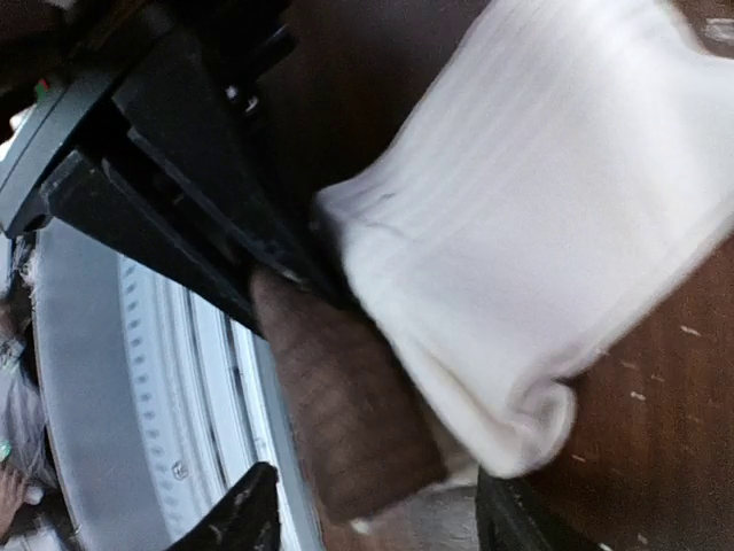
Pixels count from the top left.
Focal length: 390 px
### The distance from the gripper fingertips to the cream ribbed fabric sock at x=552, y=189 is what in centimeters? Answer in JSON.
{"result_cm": 8.7}

